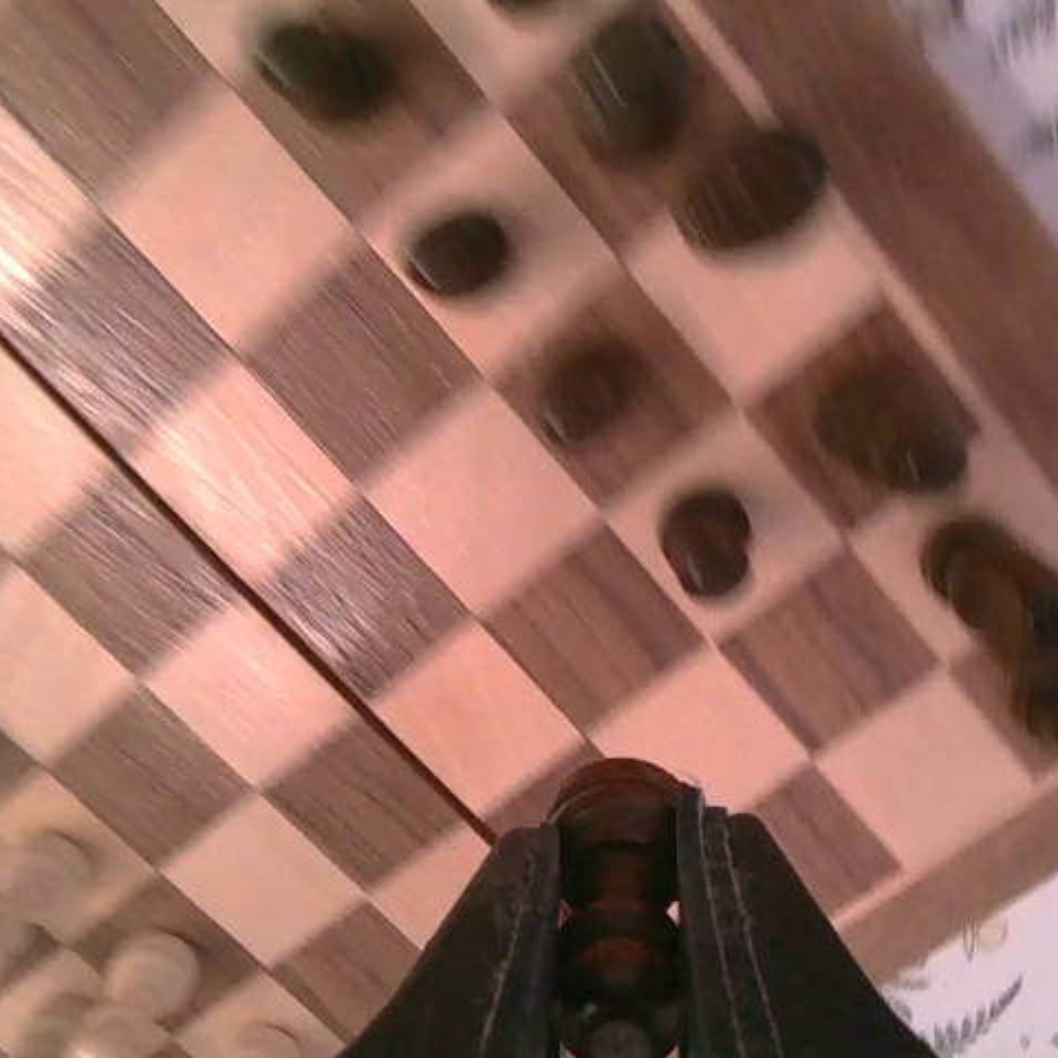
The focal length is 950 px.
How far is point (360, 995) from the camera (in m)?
0.197
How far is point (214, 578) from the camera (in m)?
0.170
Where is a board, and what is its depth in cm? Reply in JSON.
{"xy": [146, 380], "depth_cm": 16.0}
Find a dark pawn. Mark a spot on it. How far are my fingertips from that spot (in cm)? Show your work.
Where the fingertips would meet: at (633, 874), depth ~ 9.5 cm
Dark pawn: at (704, 523), depth ~ 15.3 cm
Ahead = object depth - fingertip depth = 15.3 - 9.5 = 5.8 cm
Right of the fingertips ~ 1.3 cm
Down from the fingertips ~ -3.6 cm
Straight-line distance = sqrt(ahead**2 + right**2 + down**2) = sqrt(5.8**2 + 1.3**2 + (-3.6)**2) = 6.9 cm
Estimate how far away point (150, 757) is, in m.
0.182
